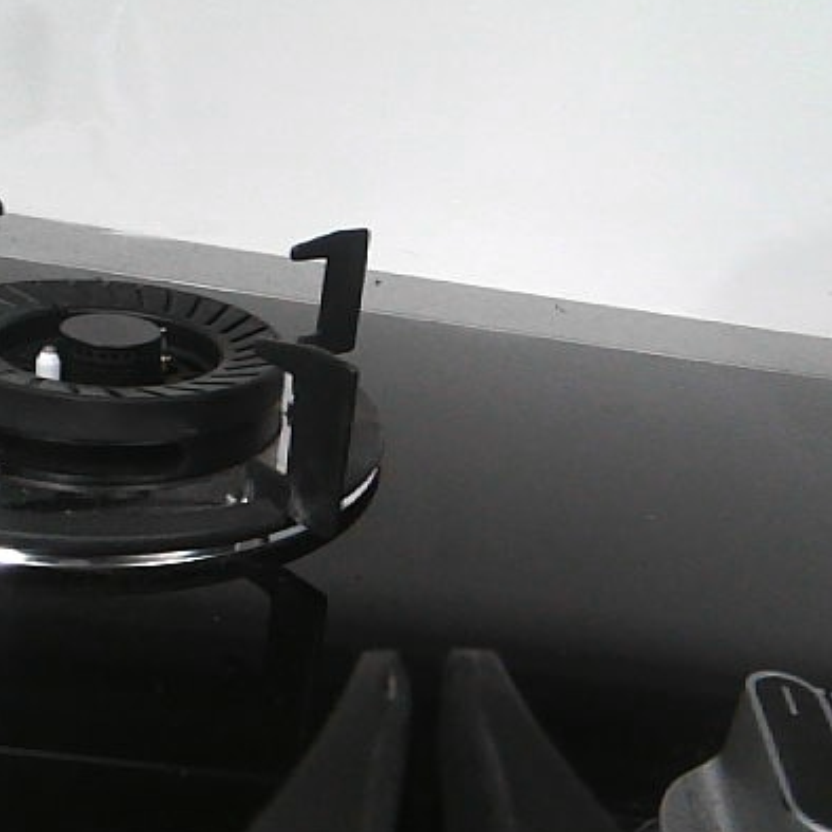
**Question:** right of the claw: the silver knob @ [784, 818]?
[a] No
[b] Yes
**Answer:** [b] Yes

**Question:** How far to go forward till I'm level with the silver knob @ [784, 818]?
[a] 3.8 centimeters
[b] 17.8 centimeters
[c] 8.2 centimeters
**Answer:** [a] 3.8 centimeters

